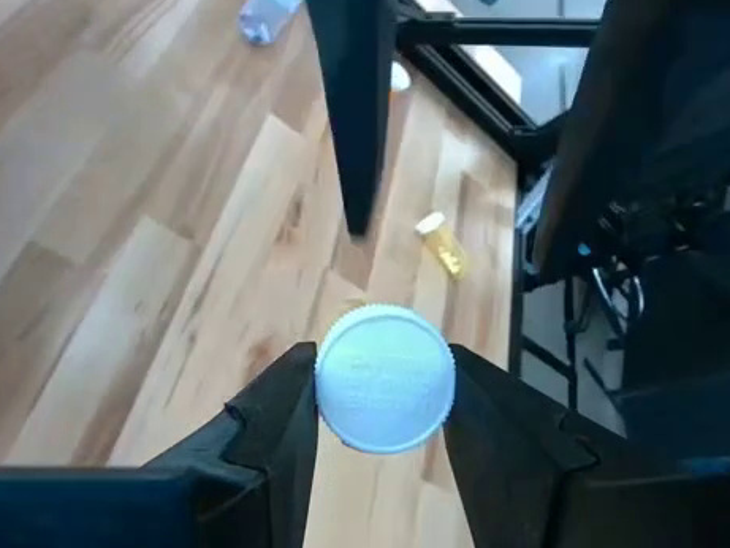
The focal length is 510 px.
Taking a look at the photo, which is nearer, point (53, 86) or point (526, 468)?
point (526, 468)

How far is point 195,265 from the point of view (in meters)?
0.327

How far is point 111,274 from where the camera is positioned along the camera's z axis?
0.950ft

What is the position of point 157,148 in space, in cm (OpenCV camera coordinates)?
(-13.9, -8.4, 33.7)

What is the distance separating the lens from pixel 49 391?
25.0cm

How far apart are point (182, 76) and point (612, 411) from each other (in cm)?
256.8

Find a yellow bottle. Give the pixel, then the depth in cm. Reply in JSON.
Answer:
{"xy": [448, 252], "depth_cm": 50.6}

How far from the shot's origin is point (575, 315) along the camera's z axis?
2687mm

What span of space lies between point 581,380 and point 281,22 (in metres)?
2.397

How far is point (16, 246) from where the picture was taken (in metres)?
0.261

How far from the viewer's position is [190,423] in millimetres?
292

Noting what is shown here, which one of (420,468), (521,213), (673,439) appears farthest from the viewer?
(673,439)

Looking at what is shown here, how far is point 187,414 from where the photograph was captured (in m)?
0.292

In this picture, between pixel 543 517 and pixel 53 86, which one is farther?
pixel 53 86

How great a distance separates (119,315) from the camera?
0.285 m

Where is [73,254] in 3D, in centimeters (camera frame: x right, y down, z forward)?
(-16.4, -1.1, 27.9)

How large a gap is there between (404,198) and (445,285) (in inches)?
3.61
